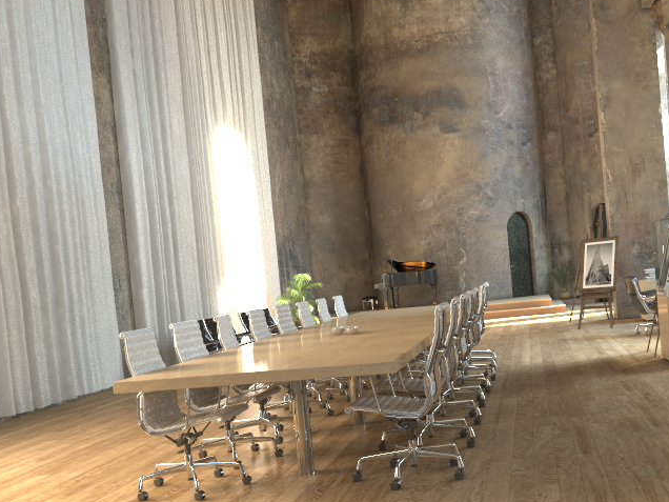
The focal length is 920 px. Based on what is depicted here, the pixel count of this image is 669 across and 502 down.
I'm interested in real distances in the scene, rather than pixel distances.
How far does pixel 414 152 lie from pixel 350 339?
1811cm

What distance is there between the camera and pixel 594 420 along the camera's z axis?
265 inches

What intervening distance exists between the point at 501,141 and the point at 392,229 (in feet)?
12.2

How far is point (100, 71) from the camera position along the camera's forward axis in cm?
1370

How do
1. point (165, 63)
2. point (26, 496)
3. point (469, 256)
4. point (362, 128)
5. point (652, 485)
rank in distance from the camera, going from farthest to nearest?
point (362, 128) > point (469, 256) > point (165, 63) > point (26, 496) > point (652, 485)

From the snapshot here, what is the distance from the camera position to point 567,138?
82.9ft

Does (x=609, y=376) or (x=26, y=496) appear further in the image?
(x=609, y=376)

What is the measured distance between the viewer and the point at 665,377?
8.70 meters

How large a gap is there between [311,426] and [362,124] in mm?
19355

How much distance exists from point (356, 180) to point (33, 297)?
16.2 meters

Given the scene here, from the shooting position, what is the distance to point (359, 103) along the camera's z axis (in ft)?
87.3

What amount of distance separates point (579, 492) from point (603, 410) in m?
2.58

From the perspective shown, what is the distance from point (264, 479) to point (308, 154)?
20113mm

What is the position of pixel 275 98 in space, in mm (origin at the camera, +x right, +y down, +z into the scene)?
(-1456, -3746, 23281)

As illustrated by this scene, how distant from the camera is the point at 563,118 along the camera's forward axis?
25471 millimetres

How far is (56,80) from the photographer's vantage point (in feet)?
39.4

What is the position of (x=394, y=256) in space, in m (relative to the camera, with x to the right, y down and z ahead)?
(1.66, 0.15, 25.23)

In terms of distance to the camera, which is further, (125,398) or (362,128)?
(362,128)

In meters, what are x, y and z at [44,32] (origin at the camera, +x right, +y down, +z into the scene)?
(-3.59, -2.70, 11.87)

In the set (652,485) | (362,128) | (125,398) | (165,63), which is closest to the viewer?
(652,485)

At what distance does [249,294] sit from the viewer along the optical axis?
18932 mm

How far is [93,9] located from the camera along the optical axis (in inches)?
539

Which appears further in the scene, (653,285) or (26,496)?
(653,285)
